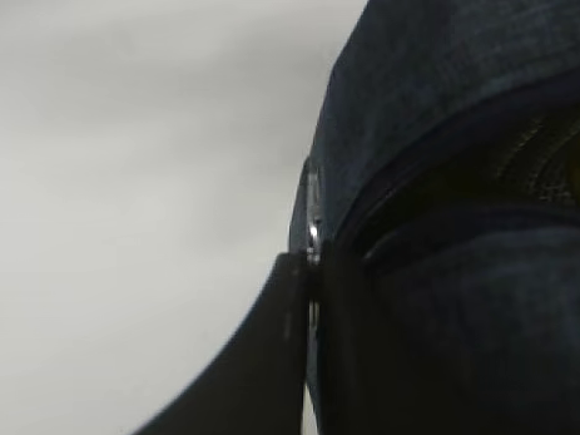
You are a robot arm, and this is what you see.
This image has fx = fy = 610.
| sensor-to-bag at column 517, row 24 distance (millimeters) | 99 |
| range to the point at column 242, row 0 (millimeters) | 400 |
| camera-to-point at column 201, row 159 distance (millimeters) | 313 |
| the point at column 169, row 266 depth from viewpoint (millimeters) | 275 |
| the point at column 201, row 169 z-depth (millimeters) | 309 |
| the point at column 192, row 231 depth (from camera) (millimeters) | 286 |
